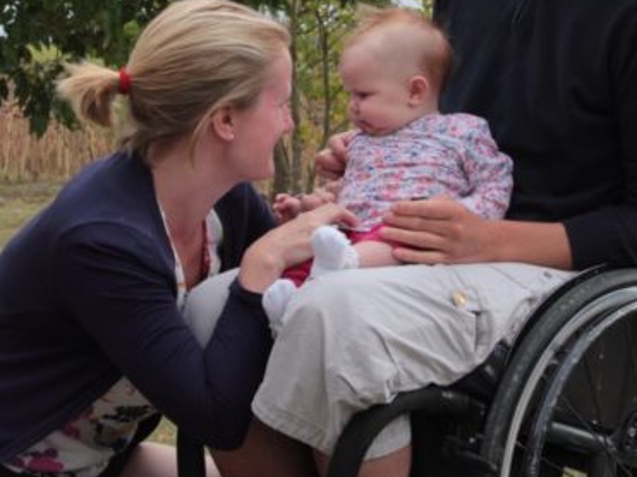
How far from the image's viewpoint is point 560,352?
8.99 feet

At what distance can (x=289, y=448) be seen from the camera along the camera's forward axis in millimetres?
2883

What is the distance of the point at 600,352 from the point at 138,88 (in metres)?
1.03

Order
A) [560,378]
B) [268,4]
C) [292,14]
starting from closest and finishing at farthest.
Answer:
1. [560,378]
2. [268,4]
3. [292,14]

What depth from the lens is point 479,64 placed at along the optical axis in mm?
3171

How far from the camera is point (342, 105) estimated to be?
14831mm

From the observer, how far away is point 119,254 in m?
2.71

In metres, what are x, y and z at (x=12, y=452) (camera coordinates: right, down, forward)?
(-0.56, 0.39, 2.81)

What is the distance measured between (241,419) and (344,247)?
1.18ft

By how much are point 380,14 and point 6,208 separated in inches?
755

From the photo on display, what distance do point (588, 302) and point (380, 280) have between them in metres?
0.43

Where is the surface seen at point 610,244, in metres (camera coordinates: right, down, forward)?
(0.57, 0.01, 2.97)

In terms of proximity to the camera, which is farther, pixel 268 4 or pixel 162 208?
pixel 268 4

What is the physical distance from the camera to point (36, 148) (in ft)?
81.3

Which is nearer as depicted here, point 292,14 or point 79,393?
point 79,393

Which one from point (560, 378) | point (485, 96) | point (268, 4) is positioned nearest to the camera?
point (560, 378)

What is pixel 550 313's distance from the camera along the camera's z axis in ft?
9.08

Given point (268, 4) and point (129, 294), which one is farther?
point (268, 4)

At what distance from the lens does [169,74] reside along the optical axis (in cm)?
286

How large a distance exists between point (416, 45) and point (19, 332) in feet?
3.22

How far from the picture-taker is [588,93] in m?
2.94

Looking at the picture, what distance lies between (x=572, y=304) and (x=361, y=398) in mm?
481

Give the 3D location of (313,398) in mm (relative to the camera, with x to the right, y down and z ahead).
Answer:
(-9, 273, 2601)
